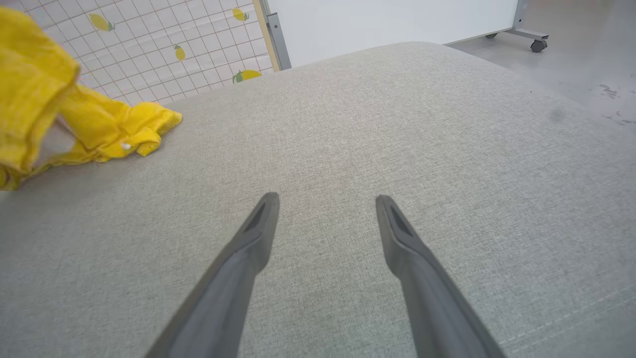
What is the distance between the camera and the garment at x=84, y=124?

10.7 inches

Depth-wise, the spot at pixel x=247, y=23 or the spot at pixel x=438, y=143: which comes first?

The spot at pixel x=438, y=143

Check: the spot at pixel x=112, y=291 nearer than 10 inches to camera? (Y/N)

Y

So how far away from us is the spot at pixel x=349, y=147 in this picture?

9.3 inches

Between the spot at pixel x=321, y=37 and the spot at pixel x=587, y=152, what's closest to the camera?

The spot at pixel x=587, y=152

